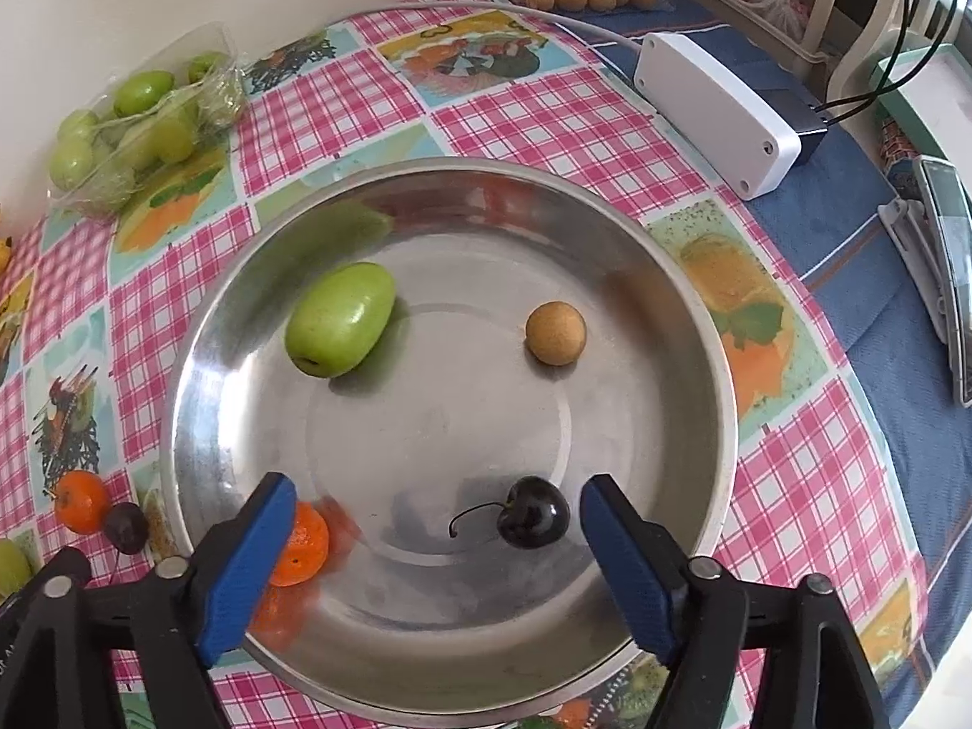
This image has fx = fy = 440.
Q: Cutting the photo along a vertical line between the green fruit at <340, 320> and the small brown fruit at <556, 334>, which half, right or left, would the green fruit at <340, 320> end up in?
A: left
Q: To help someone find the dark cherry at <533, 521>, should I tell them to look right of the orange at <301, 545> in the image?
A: yes
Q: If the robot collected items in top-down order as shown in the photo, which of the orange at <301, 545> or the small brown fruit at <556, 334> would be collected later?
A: the orange
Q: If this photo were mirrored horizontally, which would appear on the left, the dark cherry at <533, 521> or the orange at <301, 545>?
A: the dark cherry
